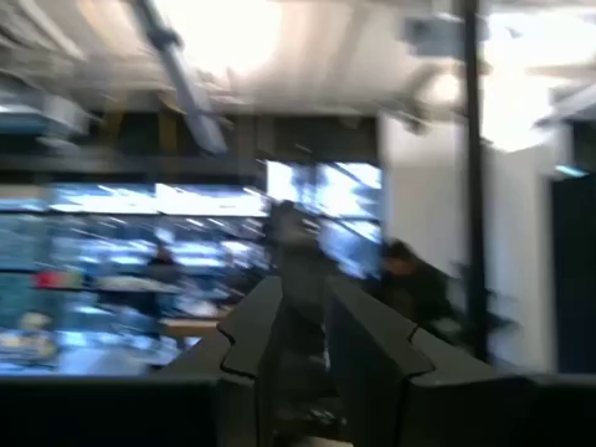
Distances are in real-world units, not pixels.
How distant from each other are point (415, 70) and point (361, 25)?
2.496 feet

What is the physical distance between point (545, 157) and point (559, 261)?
1.534m

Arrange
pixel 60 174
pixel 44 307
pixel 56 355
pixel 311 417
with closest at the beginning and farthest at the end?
pixel 311 417 → pixel 56 355 → pixel 44 307 → pixel 60 174

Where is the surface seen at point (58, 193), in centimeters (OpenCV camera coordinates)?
(-267.7, -34.2, 430.3)

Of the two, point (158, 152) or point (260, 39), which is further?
point (158, 152)

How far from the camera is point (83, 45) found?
3256 millimetres

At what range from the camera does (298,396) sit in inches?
15.52

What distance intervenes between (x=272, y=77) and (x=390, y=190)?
164.0 centimetres

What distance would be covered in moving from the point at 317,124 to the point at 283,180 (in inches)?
29.12

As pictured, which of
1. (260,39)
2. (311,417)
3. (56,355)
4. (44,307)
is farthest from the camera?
(44,307)

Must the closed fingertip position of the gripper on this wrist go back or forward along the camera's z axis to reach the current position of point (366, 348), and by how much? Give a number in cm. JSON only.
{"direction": "back", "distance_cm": 3.6}

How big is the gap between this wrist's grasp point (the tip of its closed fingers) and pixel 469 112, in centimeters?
77.4

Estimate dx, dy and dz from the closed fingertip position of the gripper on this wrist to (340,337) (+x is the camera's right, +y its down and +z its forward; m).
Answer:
(0.007, 0.005, -0.021)

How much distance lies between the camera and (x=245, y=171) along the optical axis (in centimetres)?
442.8

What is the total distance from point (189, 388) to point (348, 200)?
441.6 cm

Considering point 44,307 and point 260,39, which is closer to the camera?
point 260,39

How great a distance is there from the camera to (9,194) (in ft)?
14.052

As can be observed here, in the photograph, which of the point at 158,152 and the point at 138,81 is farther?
the point at 158,152

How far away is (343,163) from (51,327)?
3.439 m

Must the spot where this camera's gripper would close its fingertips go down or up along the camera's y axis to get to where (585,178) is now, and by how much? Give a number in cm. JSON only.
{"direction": "up", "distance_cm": 30.3}

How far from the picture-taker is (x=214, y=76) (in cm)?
362.4

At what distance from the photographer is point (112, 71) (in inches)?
140.87

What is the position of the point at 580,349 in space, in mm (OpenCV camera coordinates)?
(1791, 803, 2665)

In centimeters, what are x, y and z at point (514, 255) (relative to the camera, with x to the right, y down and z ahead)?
(203.7, 30.0, 393.1)

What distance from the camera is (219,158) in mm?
4443

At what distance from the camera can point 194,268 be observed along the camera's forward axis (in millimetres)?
4117

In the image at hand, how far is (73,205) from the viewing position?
14.035 feet
